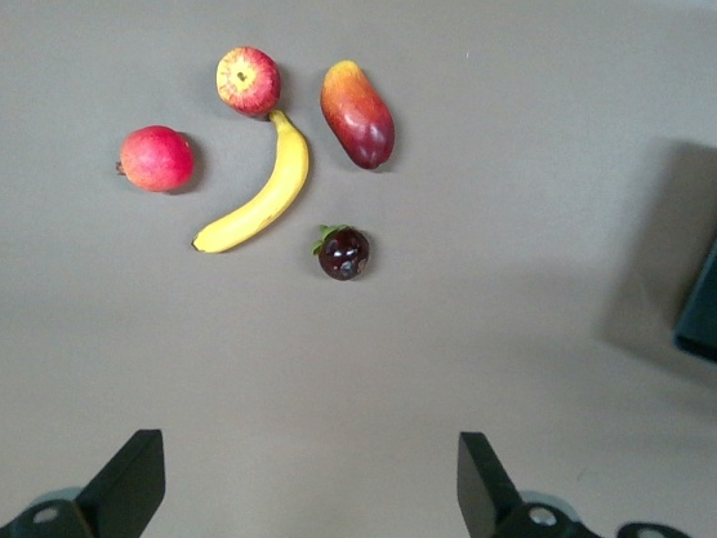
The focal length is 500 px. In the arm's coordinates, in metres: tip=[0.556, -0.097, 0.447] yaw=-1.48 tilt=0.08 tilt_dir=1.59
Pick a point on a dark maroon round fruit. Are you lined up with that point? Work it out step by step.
Dark maroon round fruit: pixel (342, 249)
Where the gripper would land: (362, 288)
Gap right in the picture ≈ -0.019 m
Gap up in the picture ≈ 0.051 m
Picture right, in the arm's axes = (cos(yaw), sin(yaw)) = (cos(-1.48), sin(-1.48)) = (0.091, -0.996)
Picture up, in the arm's axes = (-sin(yaw), cos(yaw)) = (0.996, 0.091)
Move = gap right * picture right + gap up * picture up = -0.019 * (0.091, -0.996) + 0.051 * (0.996, 0.091) = (0.049, 0.024) m
New position = tip + move = (0.556, -0.097) + (0.049, 0.024) = (0.605, -0.073) m
Length of the move = sqrt(0.049^2 + 0.024^2) = 0.055 m
Lined up (within 0.02 m)? 0.055 >= 0.02, so no
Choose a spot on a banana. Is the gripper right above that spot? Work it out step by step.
Banana: pixel (253, 217)
Where the gripper would land: (362, 288)
Gap right in the picture ≈ -0.122 m
Gap up in the picture ≈ 0.088 m
Picture right, in the arm's axes = (cos(yaw), sin(yaw)) = (cos(-1.48), sin(-1.48)) = (0.091, -0.996)
Picture up, in the arm's axes = (-sin(yaw), cos(yaw)) = (0.996, 0.091)
Move = gap right * picture right + gap up * picture up = -0.122 * (0.091, -0.996) + 0.088 * (0.996, 0.091) = (0.077, 0.130) m
New position = tip + move = (0.556, -0.097) + (0.077, 0.130) = (0.633, 0.033) m
Length of the move = sqrt(0.077^2 + 0.130^2) = 0.151 m
Lined up (within 0.02 m)? 0.151 >= 0.02, so no
